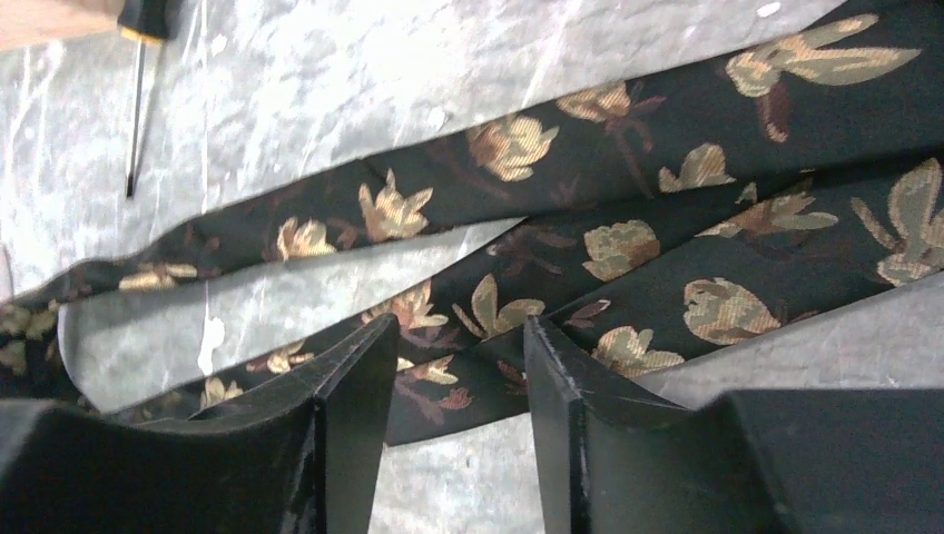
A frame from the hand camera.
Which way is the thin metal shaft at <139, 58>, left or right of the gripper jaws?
Relative to my fingers, the thin metal shaft at <139, 58> is on my left.
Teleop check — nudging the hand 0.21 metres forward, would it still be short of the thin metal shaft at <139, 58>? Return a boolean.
false
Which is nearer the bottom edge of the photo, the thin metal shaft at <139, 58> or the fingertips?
The fingertips are closer to the bottom edge than the thin metal shaft at <139, 58>.
